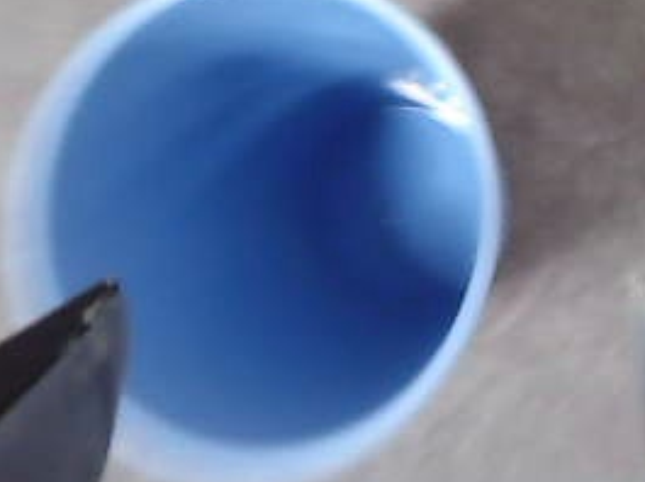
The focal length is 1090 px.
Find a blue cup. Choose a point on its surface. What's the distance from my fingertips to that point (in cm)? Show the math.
Where the fingertips would meet: pixel (407, 362), depth: about 12.3 cm
Blue cup: pixel (259, 149), depth: about 25.9 cm
Forward = object depth - fingertip depth = 25.9 - 12.3 = 13.6 cm
Right of the fingertips: about -3.4 cm
Down from the fingertips: about -1.8 cm
Distance = sqrt(forward^2 + right^2 + down^2) = sqrt(13.6^2 + (-3.4)^2 + (-1.8)^2) = 14.1 cm
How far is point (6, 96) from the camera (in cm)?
31.4
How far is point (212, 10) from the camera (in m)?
0.198
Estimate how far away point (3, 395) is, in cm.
9.7
